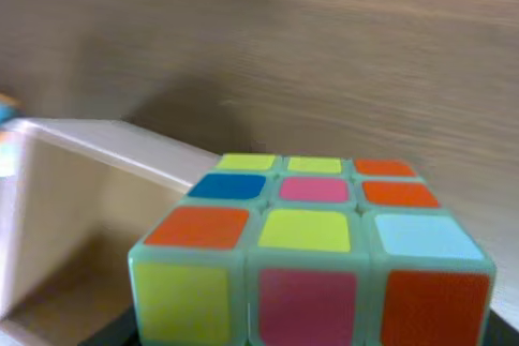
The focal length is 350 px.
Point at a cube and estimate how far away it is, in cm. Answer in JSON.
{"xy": [432, 267], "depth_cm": 5.5}
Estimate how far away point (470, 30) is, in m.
0.256
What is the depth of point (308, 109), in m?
0.298
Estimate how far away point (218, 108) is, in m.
0.324
